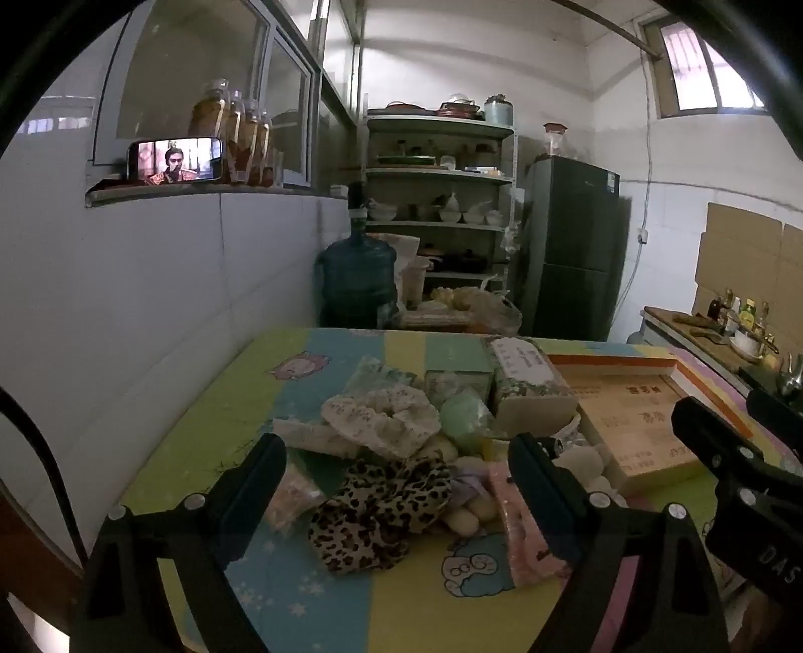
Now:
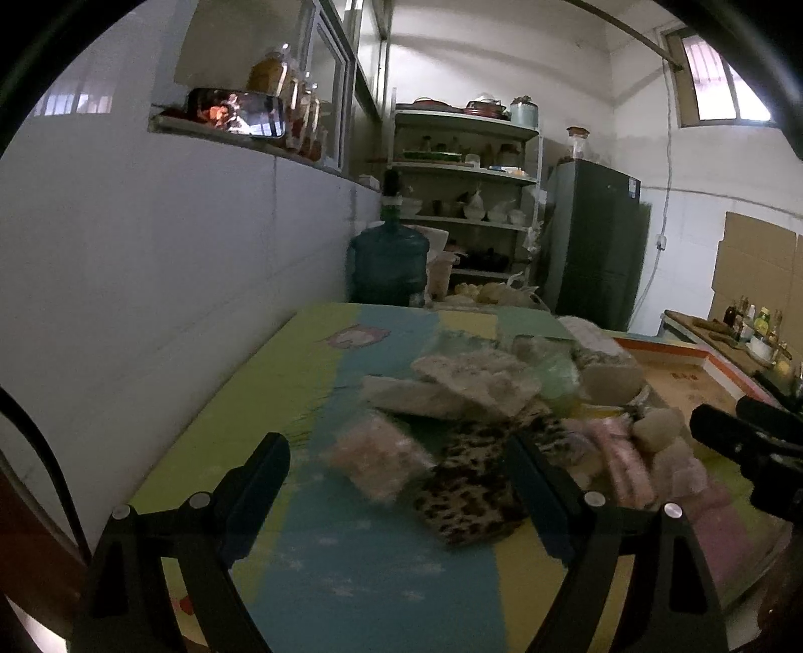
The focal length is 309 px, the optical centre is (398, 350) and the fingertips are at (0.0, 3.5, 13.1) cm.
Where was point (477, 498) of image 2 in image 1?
[353, 534]
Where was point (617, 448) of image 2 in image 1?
[512, 494]
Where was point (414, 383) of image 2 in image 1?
[314, 426]
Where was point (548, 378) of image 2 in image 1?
[453, 416]
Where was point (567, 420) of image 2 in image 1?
[468, 459]
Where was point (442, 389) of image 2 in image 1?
[336, 433]
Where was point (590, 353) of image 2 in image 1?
[512, 384]
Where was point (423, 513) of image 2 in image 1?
[312, 542]
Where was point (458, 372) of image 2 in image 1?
[353, 416]
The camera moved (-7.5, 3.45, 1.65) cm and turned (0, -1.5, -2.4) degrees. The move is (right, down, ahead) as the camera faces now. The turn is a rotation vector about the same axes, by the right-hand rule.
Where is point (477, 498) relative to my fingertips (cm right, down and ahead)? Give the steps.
In image 1: (353, 534)
Lens distortion: too large to triangulate
Depth: about 15.8 cm
Right of the camera: about 4.5 cm
Down from the camera: about 8.4 cm
From the fingertips = (right, down, depth) - fingertips = (4.5, 8.4, 15.8) - (0.0, 3.5, 13.1) = (4.5, 4.9, 2.7) cm
Between the fingers? no
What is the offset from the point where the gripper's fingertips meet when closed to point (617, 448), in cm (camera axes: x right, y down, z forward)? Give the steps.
In image 1: (512, 494)
Lens distortion: too large to triangulate
Depth: about 17.0 cm
Right of the camera: about 15.6 cm
Down from the camera: about 6.9 cm
From the fingertips = (right, down, depth) - fingertips = (15.6, 6.9, 17.0) - (0.0, 3.5, 13.1) = (15.6, 3.4, 3.9) cm
Between the fingers? no
